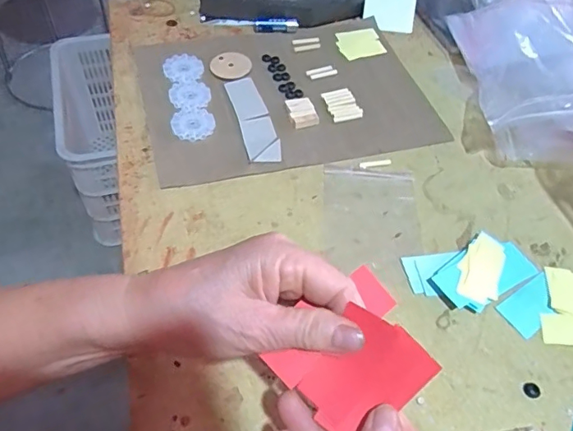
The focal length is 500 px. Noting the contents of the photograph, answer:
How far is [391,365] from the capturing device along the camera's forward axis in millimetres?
245

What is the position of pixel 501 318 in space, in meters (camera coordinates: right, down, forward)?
(0.160, 0.076, 0.367)

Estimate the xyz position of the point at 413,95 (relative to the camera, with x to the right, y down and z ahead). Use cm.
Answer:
(13.1, -12.5, 51.3)

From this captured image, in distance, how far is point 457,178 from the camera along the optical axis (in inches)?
17.81

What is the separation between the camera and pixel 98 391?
1.015 meters

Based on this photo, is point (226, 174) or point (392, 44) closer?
point (226, 174)

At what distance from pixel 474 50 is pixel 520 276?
270 mm

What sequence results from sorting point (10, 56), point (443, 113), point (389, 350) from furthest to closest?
point (10, 56)
point (443, 113)
point (389, 350)

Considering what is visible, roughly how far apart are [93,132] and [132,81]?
699 mm

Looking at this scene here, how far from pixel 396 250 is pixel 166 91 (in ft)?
0.884

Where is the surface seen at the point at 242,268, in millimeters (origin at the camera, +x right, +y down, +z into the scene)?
(-22, 27, 252)

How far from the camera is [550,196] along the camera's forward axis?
0.447 m

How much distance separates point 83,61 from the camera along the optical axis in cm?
119.5

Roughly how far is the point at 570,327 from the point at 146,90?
0.421 metres

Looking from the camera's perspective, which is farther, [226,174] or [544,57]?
[544,57]

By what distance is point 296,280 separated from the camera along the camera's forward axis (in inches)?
9.96

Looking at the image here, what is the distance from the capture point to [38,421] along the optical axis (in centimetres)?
97.0

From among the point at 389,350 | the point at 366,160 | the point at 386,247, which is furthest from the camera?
the point at 366,160

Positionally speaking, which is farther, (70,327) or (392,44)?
(392,44)

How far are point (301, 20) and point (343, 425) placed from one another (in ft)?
1.511

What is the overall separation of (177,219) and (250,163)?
8.3 centimetres

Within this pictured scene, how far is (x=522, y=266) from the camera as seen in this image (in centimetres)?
38.8

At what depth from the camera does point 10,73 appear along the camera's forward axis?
1.579 meters
